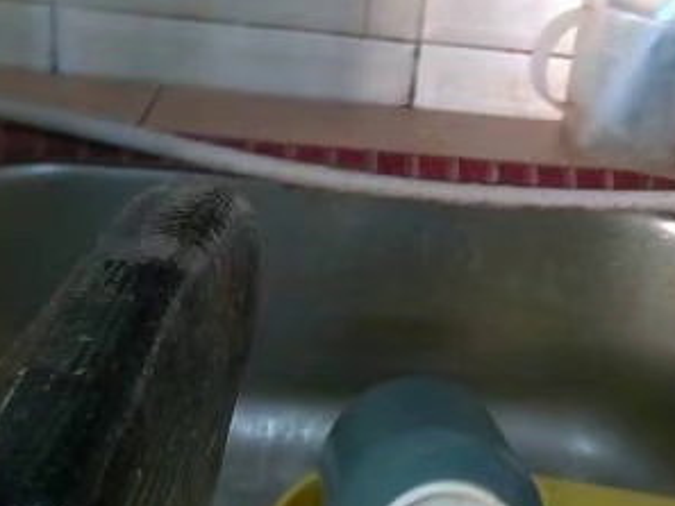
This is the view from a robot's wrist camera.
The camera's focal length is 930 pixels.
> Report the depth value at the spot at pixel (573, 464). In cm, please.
Estimated at 46.7 cm.
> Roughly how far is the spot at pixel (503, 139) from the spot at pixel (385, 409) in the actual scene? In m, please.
Roughly 0.167 m.
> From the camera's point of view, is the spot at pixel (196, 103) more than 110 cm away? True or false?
false
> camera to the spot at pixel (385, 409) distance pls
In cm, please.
Around 37.3 cm.
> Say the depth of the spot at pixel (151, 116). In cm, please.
Estimated at 45.6 cm.
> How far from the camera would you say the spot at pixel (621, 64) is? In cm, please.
Close to 42.2 cm.
